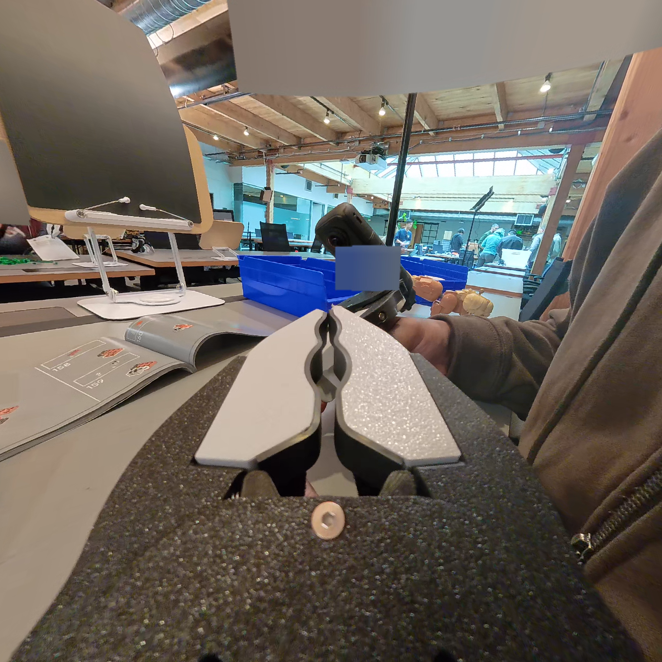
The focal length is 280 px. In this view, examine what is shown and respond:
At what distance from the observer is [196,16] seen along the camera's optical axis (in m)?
2.664

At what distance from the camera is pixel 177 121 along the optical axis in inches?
24.07

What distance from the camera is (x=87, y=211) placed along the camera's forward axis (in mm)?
469

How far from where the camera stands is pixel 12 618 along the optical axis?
0.118m

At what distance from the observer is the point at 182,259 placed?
1846 millimetres

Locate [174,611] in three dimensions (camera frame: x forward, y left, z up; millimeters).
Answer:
(40, 23, -41)

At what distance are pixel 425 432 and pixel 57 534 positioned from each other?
0.207 metres

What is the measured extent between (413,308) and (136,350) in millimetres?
644

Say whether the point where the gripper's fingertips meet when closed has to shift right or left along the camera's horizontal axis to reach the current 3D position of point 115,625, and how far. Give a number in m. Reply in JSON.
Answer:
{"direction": "left", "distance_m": 0.030}

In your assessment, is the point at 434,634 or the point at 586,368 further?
the point at 586,368

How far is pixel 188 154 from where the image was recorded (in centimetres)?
62.7

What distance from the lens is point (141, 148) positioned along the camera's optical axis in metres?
0.553

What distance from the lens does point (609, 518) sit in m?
0.136

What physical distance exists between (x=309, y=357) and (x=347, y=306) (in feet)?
0.548

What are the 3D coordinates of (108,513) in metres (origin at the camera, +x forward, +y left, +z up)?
(0.055, 0.044, -0.036)

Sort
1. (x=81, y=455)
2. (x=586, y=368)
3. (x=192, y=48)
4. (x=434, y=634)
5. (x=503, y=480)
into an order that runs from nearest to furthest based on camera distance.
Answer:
(x=434, y=634), (x=503, y=480), (x=586, y=368), (x=81, y=455), (x=192, y=48)

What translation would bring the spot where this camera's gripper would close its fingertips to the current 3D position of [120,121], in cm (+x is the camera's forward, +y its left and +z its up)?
(38.1, 39.7, 38.6)

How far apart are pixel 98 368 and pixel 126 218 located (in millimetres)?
365

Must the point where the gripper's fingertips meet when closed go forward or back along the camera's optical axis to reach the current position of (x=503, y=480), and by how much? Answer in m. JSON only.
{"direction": "back", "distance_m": 0.085}

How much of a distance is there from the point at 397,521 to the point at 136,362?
1.084 feet

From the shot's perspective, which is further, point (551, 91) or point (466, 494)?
point (551, 91)

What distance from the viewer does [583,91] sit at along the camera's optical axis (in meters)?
4.089

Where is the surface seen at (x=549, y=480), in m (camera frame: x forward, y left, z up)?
(0.178, -0.140, -0.096)

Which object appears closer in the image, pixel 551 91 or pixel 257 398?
pixel 257 398

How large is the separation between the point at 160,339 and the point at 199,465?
13.10 inches

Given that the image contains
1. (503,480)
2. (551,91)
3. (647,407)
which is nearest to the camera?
(503,480)

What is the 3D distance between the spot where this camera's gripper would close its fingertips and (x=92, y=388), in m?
0.260
